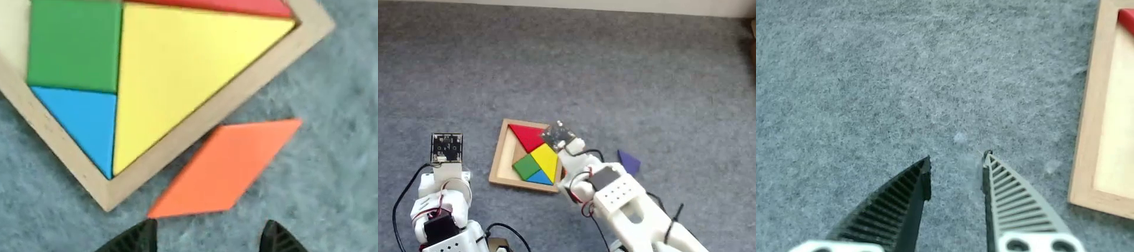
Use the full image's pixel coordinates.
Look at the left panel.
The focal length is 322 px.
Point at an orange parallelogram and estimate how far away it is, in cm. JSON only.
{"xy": [226, 168], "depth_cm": 13.1}
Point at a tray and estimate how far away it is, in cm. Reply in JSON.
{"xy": [228, 103], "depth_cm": 13.0}
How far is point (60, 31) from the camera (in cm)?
12.3
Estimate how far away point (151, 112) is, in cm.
12.8
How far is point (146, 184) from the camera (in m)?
0.139
